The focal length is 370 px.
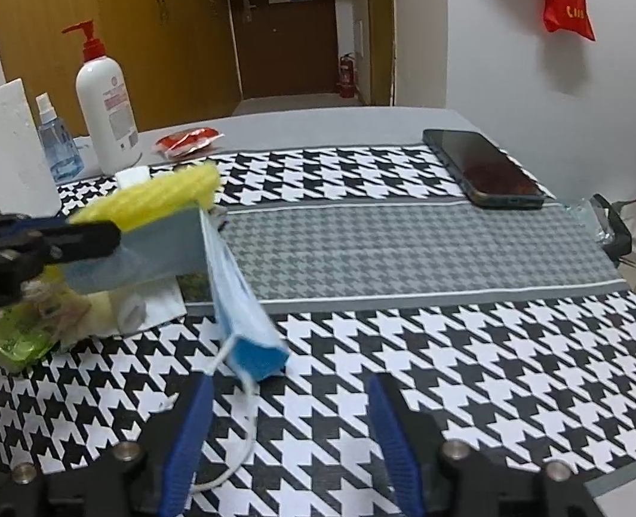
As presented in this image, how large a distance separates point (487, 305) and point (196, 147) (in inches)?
13.48

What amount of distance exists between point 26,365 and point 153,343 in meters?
0.09

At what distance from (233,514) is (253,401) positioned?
0.06m

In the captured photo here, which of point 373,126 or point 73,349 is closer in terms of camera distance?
point 73,349

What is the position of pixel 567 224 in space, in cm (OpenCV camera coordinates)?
(21.9, -3.4, 26.6)

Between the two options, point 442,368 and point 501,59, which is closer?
point 442,368

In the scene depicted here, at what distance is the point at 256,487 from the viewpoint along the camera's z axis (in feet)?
0.41

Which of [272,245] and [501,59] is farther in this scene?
[501,59]

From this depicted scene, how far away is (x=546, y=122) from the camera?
47.23 inches

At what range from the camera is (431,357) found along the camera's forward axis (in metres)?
0.17

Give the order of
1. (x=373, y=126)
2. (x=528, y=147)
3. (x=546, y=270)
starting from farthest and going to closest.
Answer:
(x=528, y=147), (x=373, y=126), (x=546, y=270)

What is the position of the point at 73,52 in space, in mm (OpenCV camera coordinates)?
(-971, -875, 1074)

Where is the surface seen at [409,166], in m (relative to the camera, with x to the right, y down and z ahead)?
(0.091, -0.091, 0.347)

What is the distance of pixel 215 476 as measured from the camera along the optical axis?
129 millimetres

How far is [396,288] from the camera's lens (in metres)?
0.21

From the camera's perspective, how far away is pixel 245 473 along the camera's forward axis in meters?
0.13

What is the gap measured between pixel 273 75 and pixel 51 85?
270.1 centimetres

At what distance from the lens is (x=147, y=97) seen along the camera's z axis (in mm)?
1527

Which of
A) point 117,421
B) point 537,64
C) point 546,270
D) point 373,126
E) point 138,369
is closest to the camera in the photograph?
point 117,421

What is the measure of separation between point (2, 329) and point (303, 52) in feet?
12.65

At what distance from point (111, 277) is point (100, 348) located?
0.149ft

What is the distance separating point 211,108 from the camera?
101.45 inches

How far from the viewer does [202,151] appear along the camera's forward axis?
0.41 metres
